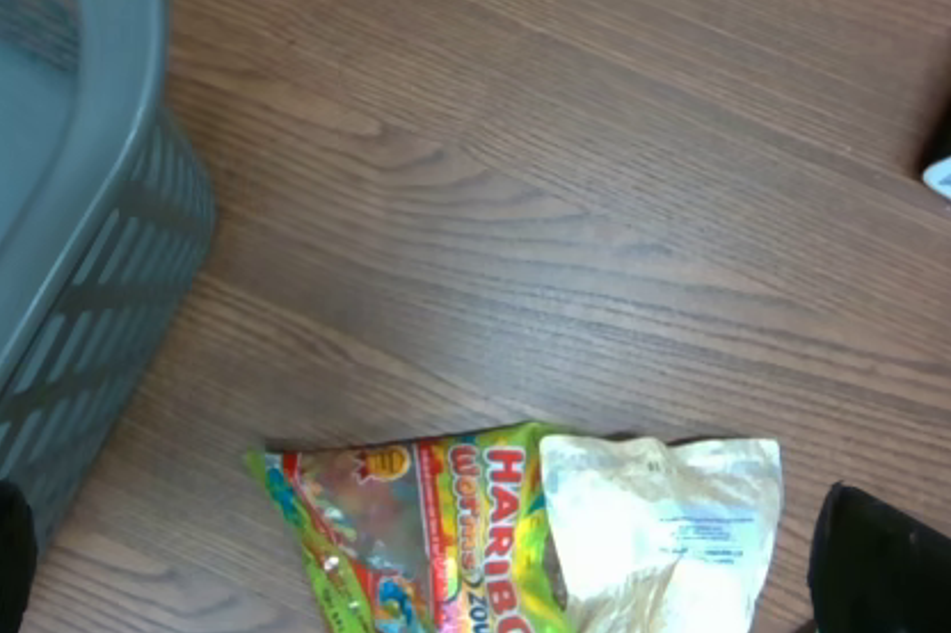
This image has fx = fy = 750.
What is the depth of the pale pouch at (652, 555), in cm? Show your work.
Real size ≈ 10.9 cm
Edges: (558, 555), (769, 555)
Size in the image = 769 - 558 = 211 px
Distance from the camera = focal length * real size / size in the image = 750 * 10.9 / 211 = 38.7 cm
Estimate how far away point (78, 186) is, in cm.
17.0
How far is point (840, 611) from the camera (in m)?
0.082
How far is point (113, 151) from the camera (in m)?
0.169
